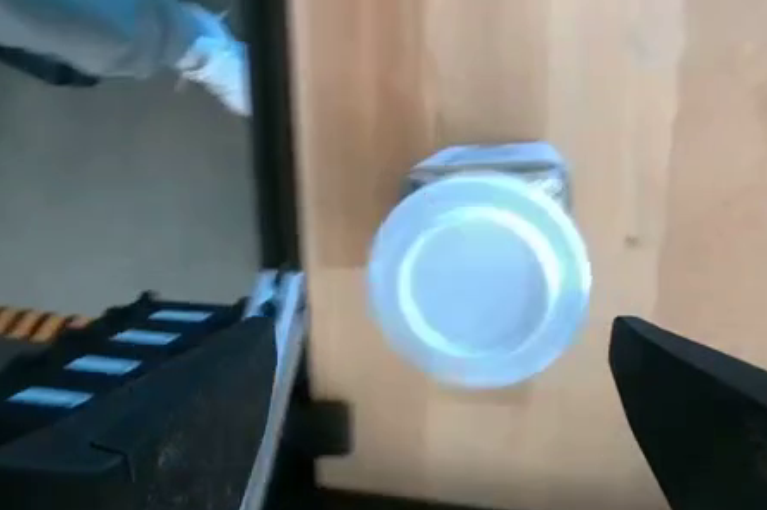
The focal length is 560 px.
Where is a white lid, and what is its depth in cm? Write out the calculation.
Location: (480, 261)
Opposite edges: (384, 222), (573, 335)
Span in pixels = sqrt((573 - 384)**2 + (335 - 222)**2) = 220 px
Actual span ~ 4.4 cm
Depth = focal length * actual span / span in pixels = 560 * 4.4 / 220 = 11.2 cm
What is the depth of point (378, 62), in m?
0.21
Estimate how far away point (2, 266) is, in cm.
118.6
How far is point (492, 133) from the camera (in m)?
0.21
